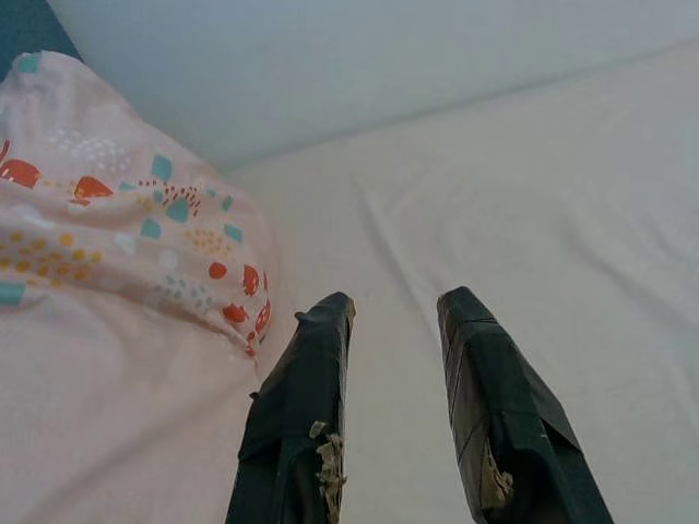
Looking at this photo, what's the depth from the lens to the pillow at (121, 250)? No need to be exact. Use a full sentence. The distance from the camera to the pillow at (121, 250) is 0.33 m.
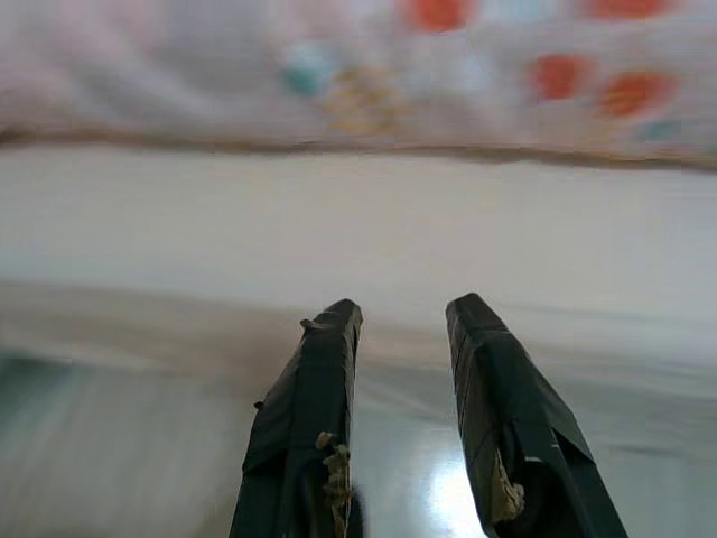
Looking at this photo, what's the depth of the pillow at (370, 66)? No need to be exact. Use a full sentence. The distance from the camera to the pillow at (370, 66) is 0.27 m.
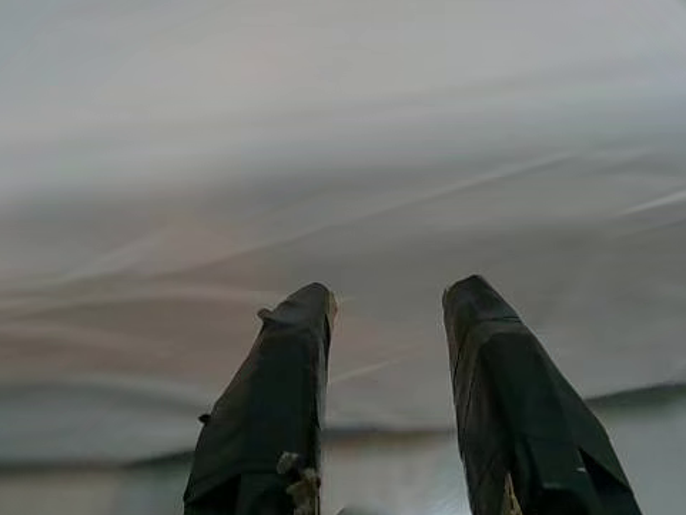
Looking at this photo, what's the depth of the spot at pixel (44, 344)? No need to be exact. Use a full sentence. The distance from the camera to the spot at pixel (44, 344) is 0.26 m.
